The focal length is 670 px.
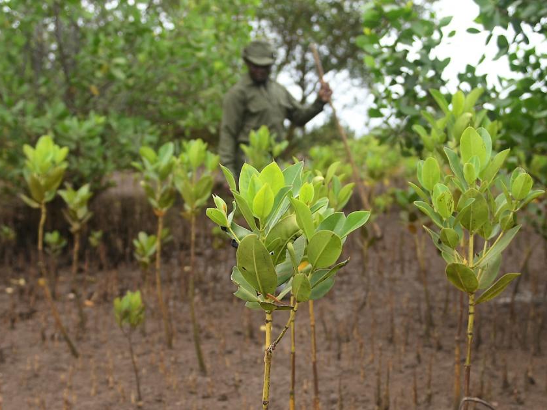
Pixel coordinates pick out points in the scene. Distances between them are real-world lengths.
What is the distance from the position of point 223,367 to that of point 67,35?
149 inches

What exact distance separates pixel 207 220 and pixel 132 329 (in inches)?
155

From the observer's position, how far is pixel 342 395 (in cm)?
307

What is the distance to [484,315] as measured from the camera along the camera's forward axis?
4.23m

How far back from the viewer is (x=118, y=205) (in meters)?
7.22

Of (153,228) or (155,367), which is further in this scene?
(153,228)

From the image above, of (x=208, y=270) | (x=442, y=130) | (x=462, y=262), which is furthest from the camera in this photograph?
(x=208, y=270)

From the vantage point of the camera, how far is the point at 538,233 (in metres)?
4.06

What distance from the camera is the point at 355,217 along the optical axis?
1461 mm

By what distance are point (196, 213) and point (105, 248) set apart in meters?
3.08

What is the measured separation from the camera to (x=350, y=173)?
6784 millimetres

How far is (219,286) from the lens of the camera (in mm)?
5236

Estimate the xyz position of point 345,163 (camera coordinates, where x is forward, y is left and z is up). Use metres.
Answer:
(7.95, -0.85, 0.49)

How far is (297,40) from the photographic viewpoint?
34.2 feet

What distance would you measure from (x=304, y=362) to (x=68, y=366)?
4.21 feet

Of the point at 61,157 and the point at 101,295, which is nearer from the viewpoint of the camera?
the point at 61,157

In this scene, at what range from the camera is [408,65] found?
3.41 m

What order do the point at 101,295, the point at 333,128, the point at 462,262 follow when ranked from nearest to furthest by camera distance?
the point at 462,262, the point at 101,295, the point at 333,128

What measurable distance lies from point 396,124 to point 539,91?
0.76 metres

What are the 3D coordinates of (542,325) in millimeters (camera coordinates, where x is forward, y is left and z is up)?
(3889, -1543, -689)

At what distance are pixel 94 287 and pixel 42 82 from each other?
1.70 metres

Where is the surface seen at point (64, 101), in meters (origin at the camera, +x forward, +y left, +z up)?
(5.96, 1.86, 0.92)

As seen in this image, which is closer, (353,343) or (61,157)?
(61,157)
